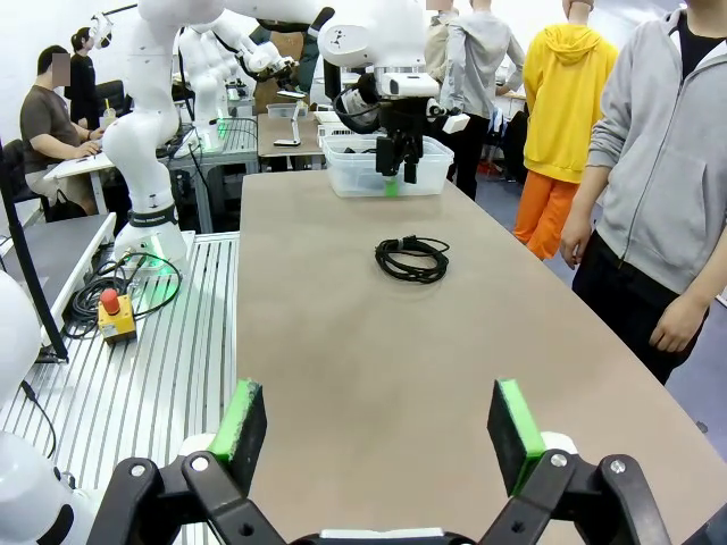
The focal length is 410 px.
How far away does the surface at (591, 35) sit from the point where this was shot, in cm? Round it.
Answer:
Measured from the camera, the surface at (591, 35) is 138 cm away.
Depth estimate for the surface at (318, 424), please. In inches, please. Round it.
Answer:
Measured from the camera, the surface at (318, 424) is 18 in away.
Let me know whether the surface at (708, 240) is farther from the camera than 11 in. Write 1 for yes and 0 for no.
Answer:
1
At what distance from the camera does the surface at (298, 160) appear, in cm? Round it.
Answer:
From the viewpoint of this photo, the surface at (298, 160) is 214 cm away.
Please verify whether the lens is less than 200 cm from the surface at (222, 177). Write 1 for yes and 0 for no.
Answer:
0
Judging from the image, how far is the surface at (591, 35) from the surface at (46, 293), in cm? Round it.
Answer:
A string stretched from the surface at (591, 35) to the surface at (46, 293) would measure 214 cm.
